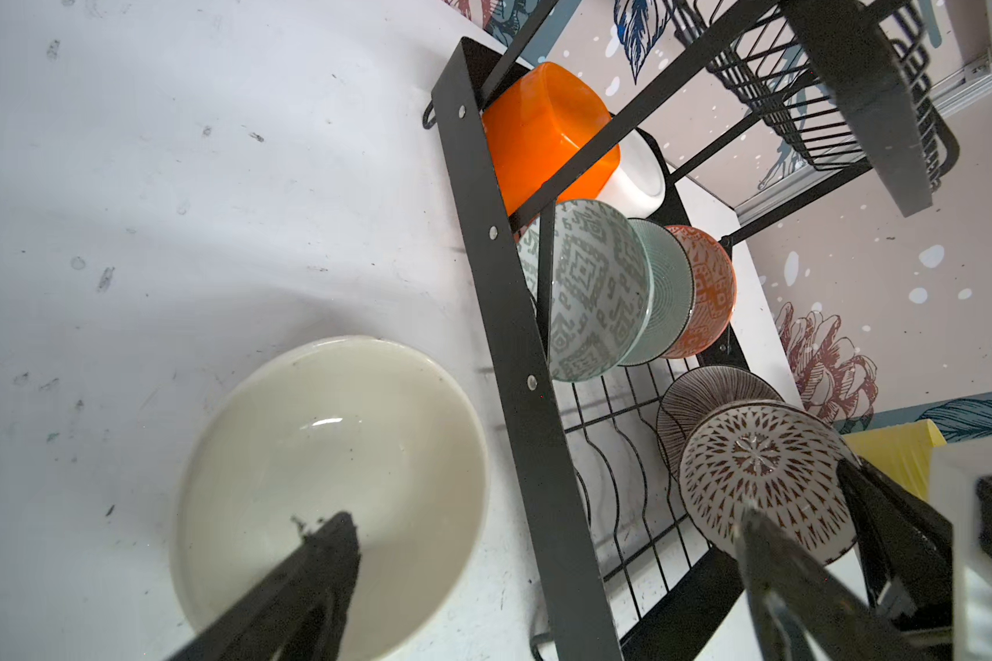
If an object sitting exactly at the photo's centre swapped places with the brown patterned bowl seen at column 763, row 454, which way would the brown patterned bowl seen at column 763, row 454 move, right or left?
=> left
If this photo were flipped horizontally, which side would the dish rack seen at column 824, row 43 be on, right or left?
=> left
